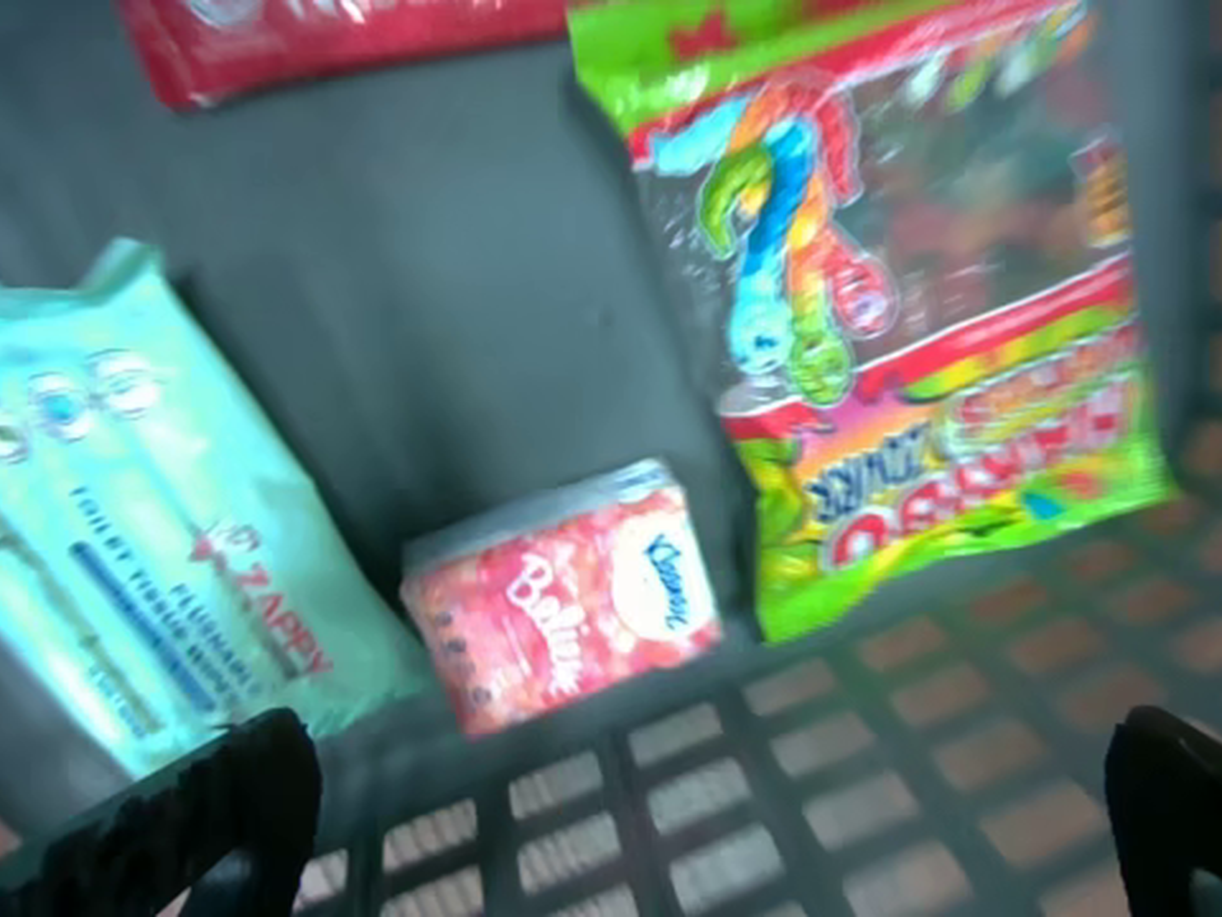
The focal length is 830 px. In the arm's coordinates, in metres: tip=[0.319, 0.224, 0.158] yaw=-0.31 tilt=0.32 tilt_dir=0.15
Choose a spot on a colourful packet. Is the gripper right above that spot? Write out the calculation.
Colourful packet: pixel (118, 518)
Spot straight below the gripper: (573, 429)
Gap right in the image ≈ -0.100 m
Gap up in the image ≈ -0.007 m
Image right, in the arm's axes = (cos(yaw), sin(yaw)) = (cos(-0.31), sin(-0.31)) = (0.952, -0.305)
Image up, in the arm's axes = (-sin(yaw), cos(yaw)) = (0.305, 0.952)
Move = gap right × image right + gap up × image up = -0.100 × (0.952, -0.305) + (-0.007) × (0.305, 0.952) = (-0.097, 0.024) m
Goal = tip + move = (0.319, 0.224) + (-0.097, 0.024) = (0.222, 0.248) m
Distance to move = √((-0.097)² + 0.024²) = 0.100 m
Lined up (within 0.02 m)? 0.100 ≥ 0.02, so no
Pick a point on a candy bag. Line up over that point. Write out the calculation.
Candy bag: pixel (877, 154)
Spot straight below the gripper: (573, 429)
Gap right in the image ≈ 0.070 m
Gap up in the image ≈ 0.070 m
Image right, in the arm's axes = (cos(yaw), sin(yaw)) = (cos(-0.31), sin(-0.31)) = (0.952, -0.305)
Image up, in the arm's axes = (-sin(yaw), cos(yaw)) = (0.305, 0.952)
Move = gap right × image right + gap up × image up = 0.070 × (0.952, -0.305) + 0.070 × (0.305, 0.952) = (0.088, 0.045) m
Goal = tip + move = (0.319, 0.224) + (0.088, 0.045) = (0.407, 0.269) m
Distance to move = √(0.088² + 0.045²) = 0.099 m
Lined up before the move (within 0.02 m)? 0.099 ≥ 0.02, so no
